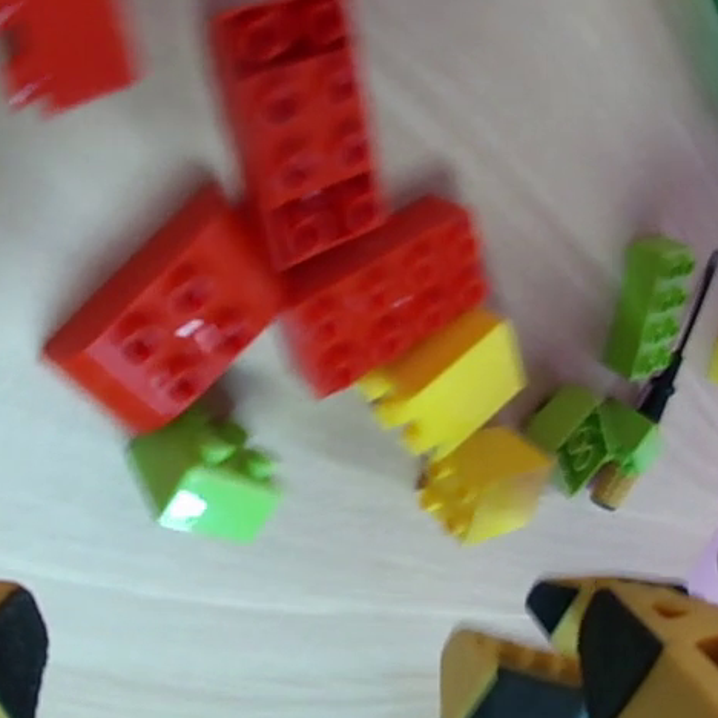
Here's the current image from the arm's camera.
the yellow brick near (441, 393) along-axis offset from fingertips = 97 mm
the yellow brick near (441, 393) lateral offset from the fingertips = 37 mm to the right
